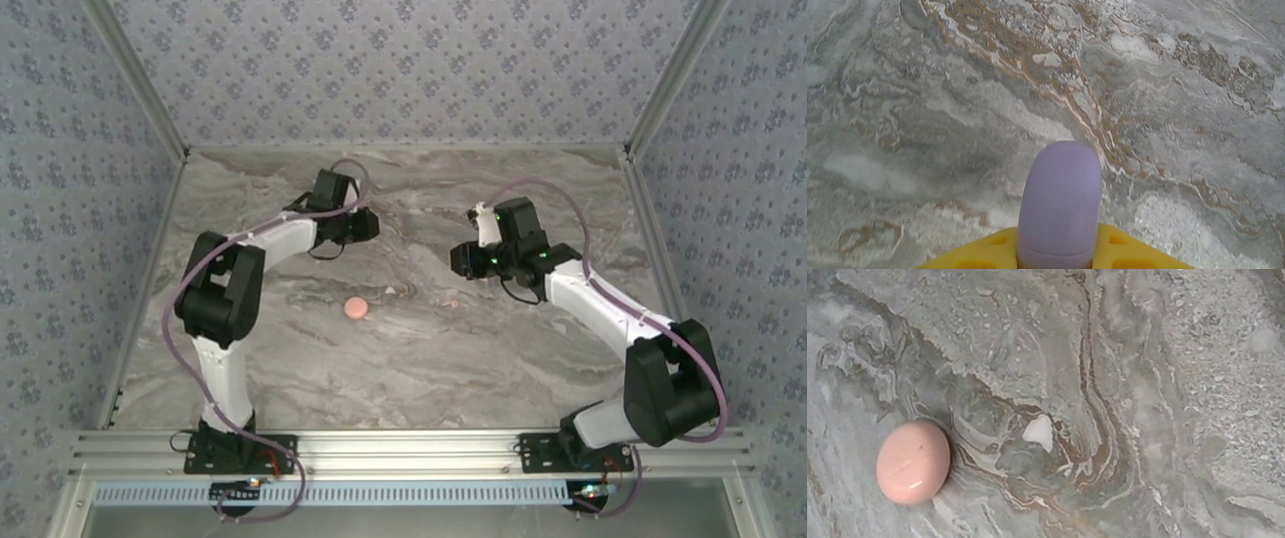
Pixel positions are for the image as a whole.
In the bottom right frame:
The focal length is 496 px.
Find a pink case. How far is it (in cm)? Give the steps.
Position in the image: (913, 460)
Endpoints: (913, 421), (913, 504)
Size in the image = 504 - 421 = 83 px
Physical size ≈ 4.8 cm
Distance = focal length × physical size / size in the image = 496 × 4.8 / 83 = 28.7 cm
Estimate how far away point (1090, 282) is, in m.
0.28
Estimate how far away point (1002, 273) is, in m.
0.31
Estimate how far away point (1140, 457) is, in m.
0.24
